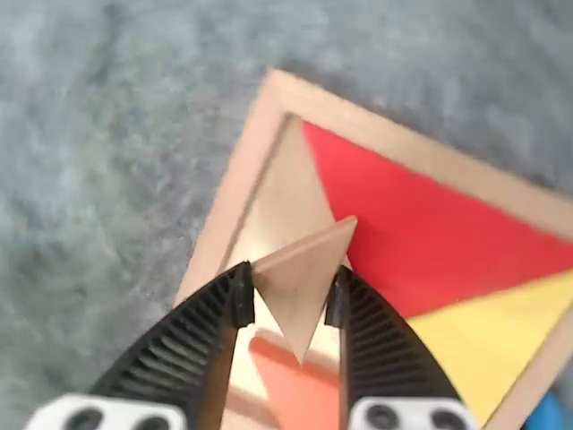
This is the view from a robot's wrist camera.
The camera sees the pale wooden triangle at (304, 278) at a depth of 4.8in.
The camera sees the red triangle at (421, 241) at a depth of 4.8in.
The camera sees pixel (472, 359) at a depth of 5.0in.
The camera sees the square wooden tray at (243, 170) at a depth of 5.1in.
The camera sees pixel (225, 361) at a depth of 3.9in.
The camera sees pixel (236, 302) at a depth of 4.5in.
